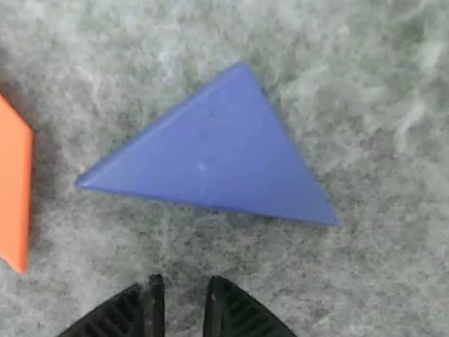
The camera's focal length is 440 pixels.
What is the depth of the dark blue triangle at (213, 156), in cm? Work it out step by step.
Real size ≈ 3.1 cm
Endpoints: (206, 206), (226, 69)
Size in pixels = √((226 − 206)² + (206 − 69)²) = 138 px
Depth = focal length × real size ÷ size in pixels = 440 × 3.1 ÷ 138 = 9.9 cm
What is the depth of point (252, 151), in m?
0.102
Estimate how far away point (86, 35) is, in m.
0.105
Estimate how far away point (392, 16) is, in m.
0.108
